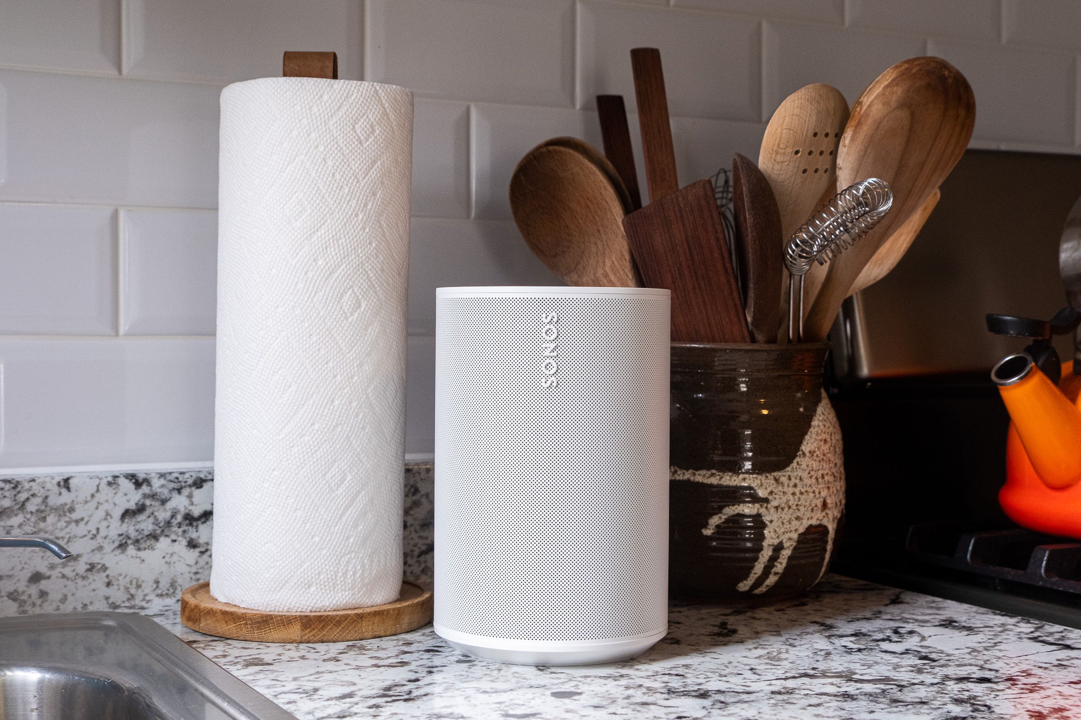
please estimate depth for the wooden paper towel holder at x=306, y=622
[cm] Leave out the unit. 84.0
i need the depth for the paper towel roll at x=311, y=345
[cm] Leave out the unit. 82.9
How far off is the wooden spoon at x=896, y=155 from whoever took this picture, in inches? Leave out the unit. 34.9
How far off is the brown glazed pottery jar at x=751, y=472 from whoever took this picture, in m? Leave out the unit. 0.895
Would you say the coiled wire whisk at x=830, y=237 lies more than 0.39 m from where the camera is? yes
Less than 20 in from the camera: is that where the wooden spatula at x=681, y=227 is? no
